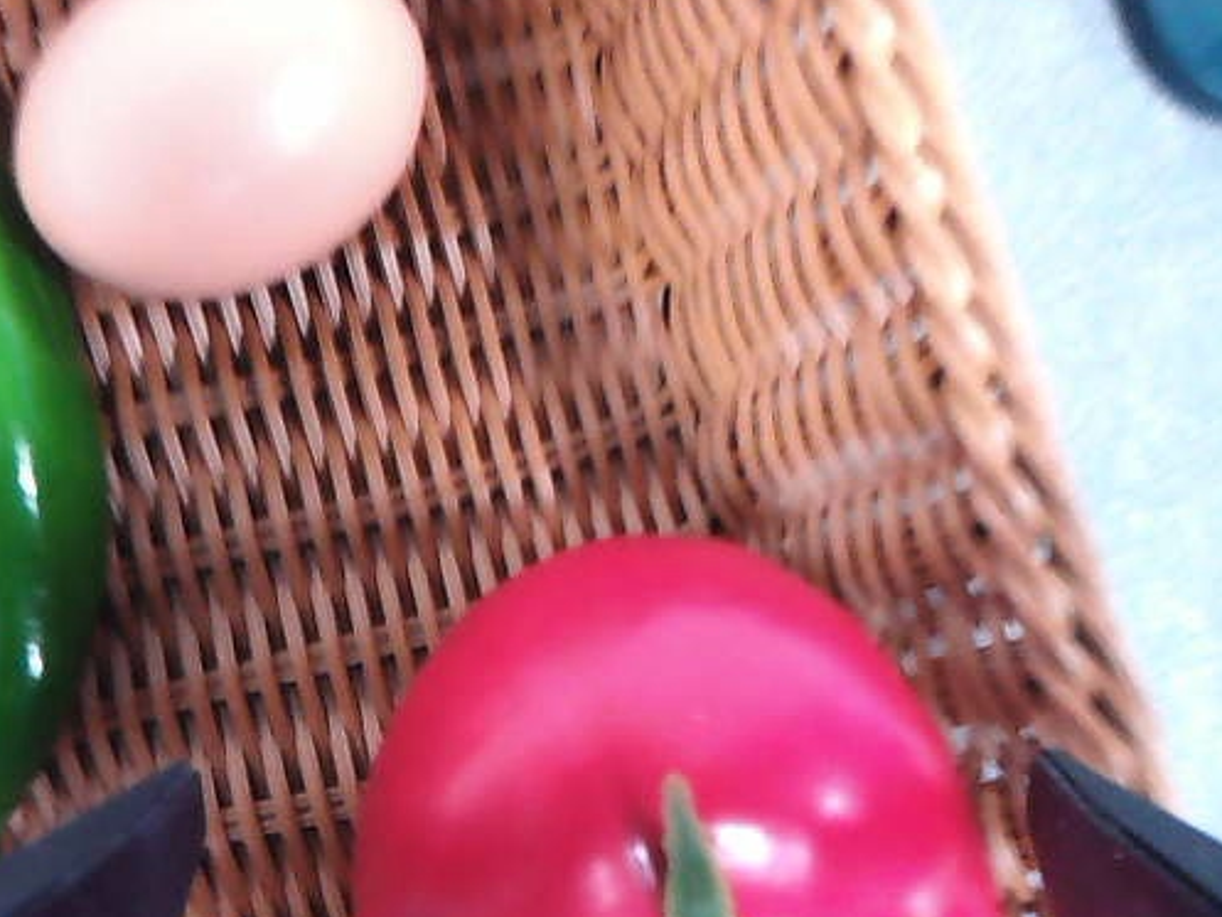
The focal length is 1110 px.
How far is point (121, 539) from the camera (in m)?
0.18
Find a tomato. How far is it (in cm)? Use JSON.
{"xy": [665, 827], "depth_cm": 11.7}
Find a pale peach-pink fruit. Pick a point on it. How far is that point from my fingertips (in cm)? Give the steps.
Where the fingertips would meet: pixel (629, 788), depth ≈ 12.3 cm
Pale peach-pink fruit: pixel (222, 116), depth ≈ 15.5 cm
Forward = object depth - fingertip depth = 15.5 - 12.3 = 3.2 cm
Right of the fingertips ≈ -5.6 cm
Down from the fingertips ≈ -8.5 cm
Total distance = √(forward² + right² + down²) = √(3.2² + (-5.6)² + (-8.5)²) = 10.7 cm
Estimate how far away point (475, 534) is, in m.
0.19
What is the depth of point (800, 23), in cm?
15.0
